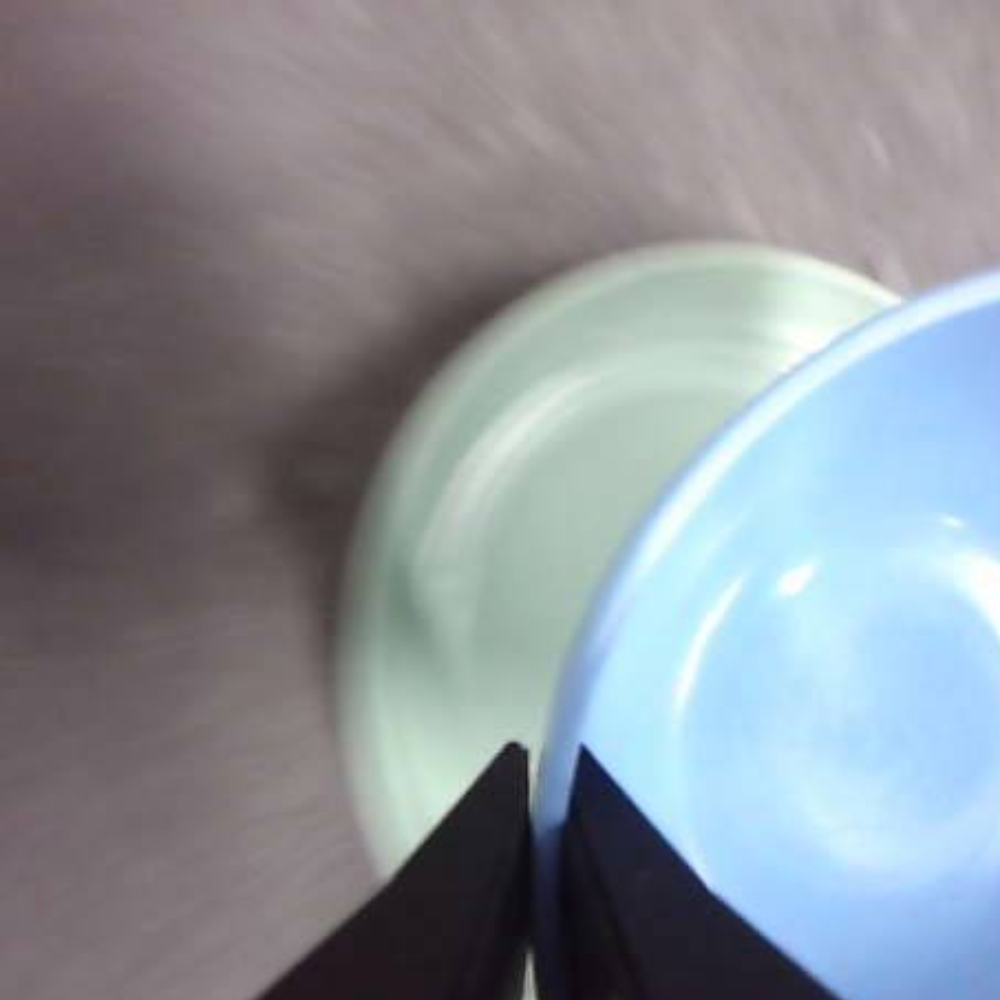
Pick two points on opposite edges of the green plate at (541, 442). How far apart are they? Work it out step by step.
Actual span ≈ 15.3 cm
Opposite edges: (343, 742), (740, 245)
Span in the image = √((740 - 343)² + (742 - 245)²) = 636 px
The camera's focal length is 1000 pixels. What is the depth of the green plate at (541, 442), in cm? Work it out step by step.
Depth = focal length · actual span / span in the image = 1000 · 15.3 / 636 = 24.1 cm
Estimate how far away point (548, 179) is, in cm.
26.6
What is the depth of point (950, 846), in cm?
16.0
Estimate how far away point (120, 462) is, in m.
0.222
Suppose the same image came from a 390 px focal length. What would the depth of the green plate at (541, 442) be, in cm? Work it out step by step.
Depth = focal length · actual span / span in the image = 390 · 15.3 / 636 = 9.4 cm
